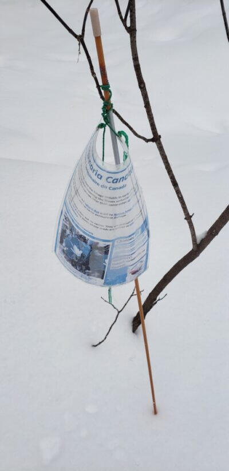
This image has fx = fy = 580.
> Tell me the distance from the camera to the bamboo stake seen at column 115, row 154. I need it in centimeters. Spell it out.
Ninety-three centimetres.
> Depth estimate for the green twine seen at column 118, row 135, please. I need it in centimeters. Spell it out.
Ninety centimetres.
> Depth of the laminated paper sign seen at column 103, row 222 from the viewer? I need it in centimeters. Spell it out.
Ninety-four centimetres.
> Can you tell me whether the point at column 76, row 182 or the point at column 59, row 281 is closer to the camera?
The point at column 76, row 182.
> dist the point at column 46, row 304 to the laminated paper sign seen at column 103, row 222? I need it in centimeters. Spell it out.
Thirty-eight centimetres.
